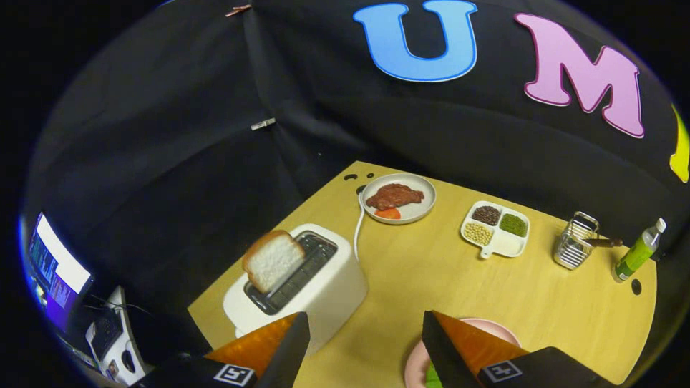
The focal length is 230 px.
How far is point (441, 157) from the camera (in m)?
0.655
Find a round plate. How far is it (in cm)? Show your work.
Pixel: (419, 210)
Edges: (359, 199), (435, 199)
Apparent span = 435 - 359 = 76 px
Real span ≈ 20.7 cm
Distance = focal length * real span / apparent span = 230 * 20.7 / 76 = 62.6 cm
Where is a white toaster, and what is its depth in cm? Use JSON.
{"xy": [297, 285], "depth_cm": 29.0}
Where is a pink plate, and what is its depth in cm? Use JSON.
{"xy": [419, 378], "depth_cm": 29.1}
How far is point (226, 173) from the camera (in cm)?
74.7
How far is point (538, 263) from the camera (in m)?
0.413
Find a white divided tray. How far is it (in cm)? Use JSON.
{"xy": [508, 244], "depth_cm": 45.6}
